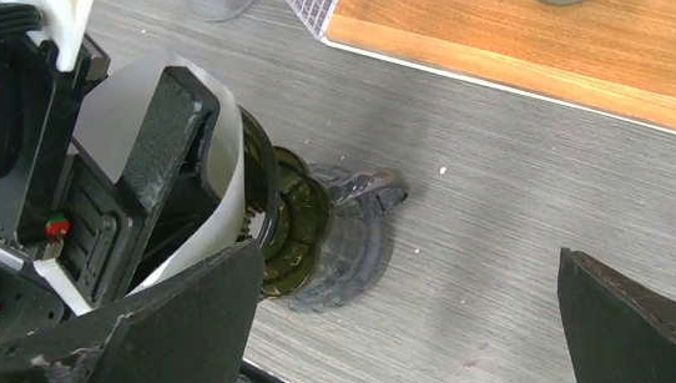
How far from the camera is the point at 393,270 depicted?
15.57 inches

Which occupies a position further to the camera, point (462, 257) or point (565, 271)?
point (462, 257)

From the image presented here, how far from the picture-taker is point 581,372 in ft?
0.401

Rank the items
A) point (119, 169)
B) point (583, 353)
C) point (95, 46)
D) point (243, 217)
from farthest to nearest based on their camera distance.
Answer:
point (243, 217)
point (119, 169)
point (95, 46)
point (583, 353)

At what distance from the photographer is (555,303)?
349mm

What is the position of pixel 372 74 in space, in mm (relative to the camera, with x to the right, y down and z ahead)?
(29, -94, 434)

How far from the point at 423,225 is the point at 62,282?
23.6 cm

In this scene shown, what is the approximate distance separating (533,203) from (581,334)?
0.260 m

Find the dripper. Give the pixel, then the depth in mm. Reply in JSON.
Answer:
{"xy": [302, 230], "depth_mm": 299}

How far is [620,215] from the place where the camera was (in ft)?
1.132

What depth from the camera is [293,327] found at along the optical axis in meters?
0.414

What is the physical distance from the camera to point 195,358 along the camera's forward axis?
0.114m

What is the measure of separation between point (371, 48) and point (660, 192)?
240 mm

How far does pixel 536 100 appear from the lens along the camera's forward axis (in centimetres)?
38.2

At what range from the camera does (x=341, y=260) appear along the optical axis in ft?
1.167

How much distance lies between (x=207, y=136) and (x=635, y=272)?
288mm

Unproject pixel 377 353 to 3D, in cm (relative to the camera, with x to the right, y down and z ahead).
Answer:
(2.9, 11.7, 38.7)

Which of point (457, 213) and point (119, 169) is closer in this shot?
point (119, 169)
